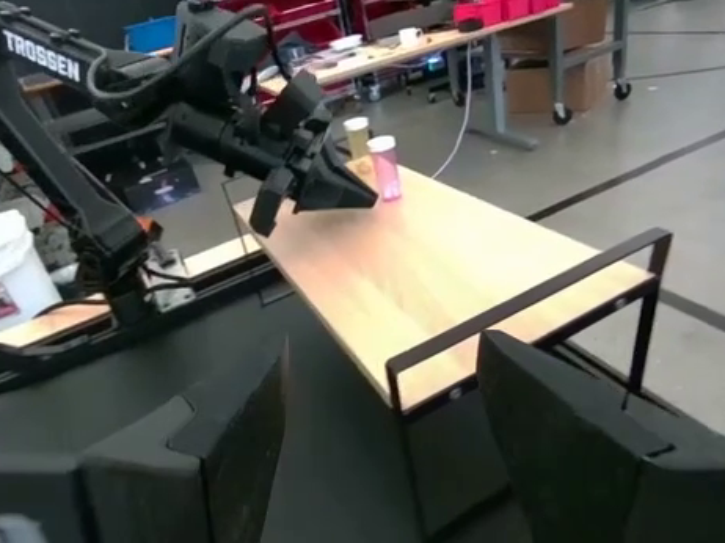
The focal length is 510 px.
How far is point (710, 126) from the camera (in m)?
2.81
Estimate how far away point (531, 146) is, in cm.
310.8
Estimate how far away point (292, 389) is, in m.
0.53
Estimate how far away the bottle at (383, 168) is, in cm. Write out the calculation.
True size ≈ 6.5 cm
Opposite edges: (380, 137), (388, 201)
Apparent size = √((388 − 380)² + (201 − 137)²) = 64 px
Depth = focal length × true size / apparent size = 510 × 6.5 / 64 = 51.8 cm
